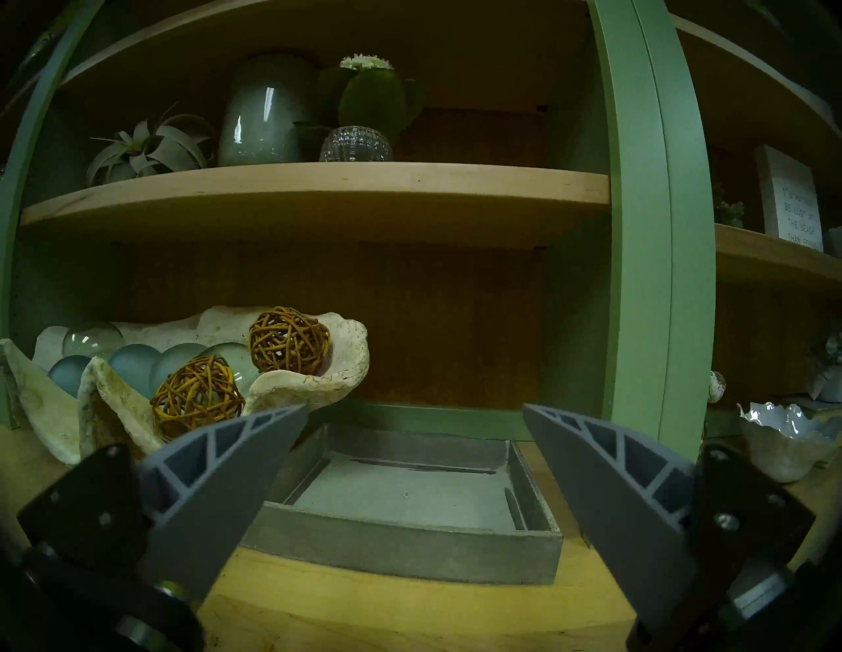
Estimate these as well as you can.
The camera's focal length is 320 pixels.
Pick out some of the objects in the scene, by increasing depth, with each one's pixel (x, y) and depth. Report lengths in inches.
- brown wicker ball: [204, 391]; 9.7 in
- brown wicker ball: [280, 338]; 12.2 in
- air plant: [363, 90]; 12.7 in
- glass ball: [236, 355]; 13.2 in
- gray rectangular tray: [439, 507]; 13.4 in
- textured glass vase: [349, 143]; 13.6 in
- air plant: [181, 142]; 14.6 in
- glass ball: [175, 357]; 15.0 in
- glass ball: [134, 363]; 15.3 in
- textured glass vase: [271, 93]; 15.5 in

